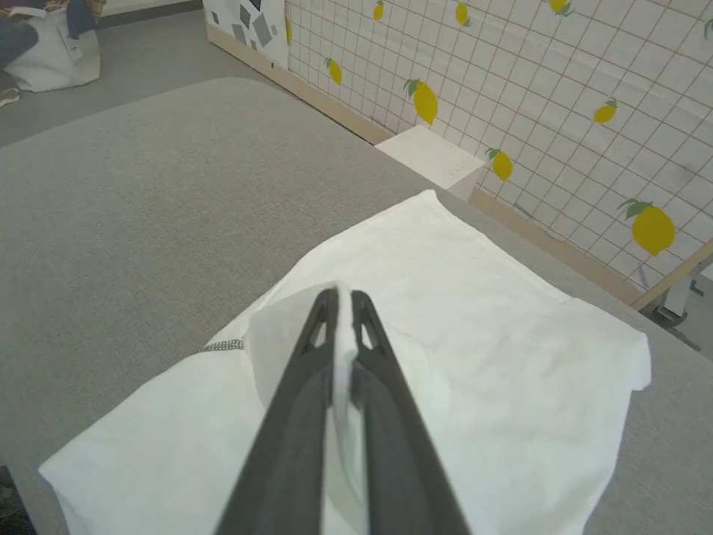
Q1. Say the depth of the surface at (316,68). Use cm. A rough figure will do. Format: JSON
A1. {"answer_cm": 121}

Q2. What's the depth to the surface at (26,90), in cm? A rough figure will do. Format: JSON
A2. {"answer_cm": 123}

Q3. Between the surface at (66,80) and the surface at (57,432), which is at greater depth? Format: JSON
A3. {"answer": "surface at (66,80)"}

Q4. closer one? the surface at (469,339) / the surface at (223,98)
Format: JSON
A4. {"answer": "surface at (469,339)"}

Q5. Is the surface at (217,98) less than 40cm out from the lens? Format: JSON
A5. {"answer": false}

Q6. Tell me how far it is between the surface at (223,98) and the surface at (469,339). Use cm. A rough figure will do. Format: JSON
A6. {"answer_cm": 53}

